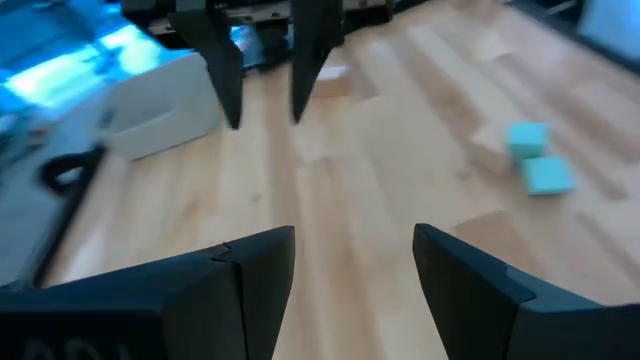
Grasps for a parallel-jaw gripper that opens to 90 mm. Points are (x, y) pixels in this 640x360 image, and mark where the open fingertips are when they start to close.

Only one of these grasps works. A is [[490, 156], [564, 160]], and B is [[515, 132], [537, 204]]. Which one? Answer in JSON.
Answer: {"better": "B", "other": "slips"}

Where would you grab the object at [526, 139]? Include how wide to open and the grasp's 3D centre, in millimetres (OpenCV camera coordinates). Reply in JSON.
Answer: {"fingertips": [[491, 173], [552, 139]], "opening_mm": 67, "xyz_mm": [185, -25, 298]}

